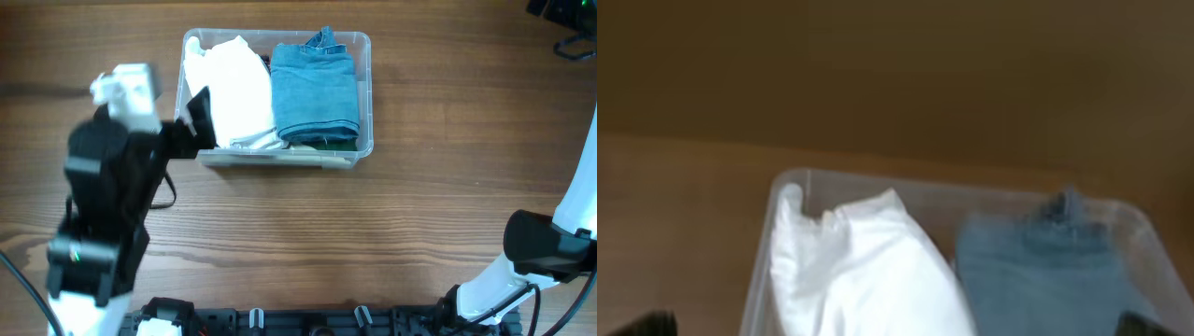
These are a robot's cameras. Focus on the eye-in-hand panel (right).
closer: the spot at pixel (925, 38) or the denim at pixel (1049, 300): denim at pixel (1049, 300)
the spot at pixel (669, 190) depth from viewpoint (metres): 0.562
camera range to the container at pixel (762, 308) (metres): 0.337
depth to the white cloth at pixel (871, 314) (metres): 0.346
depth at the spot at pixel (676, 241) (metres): 0.510
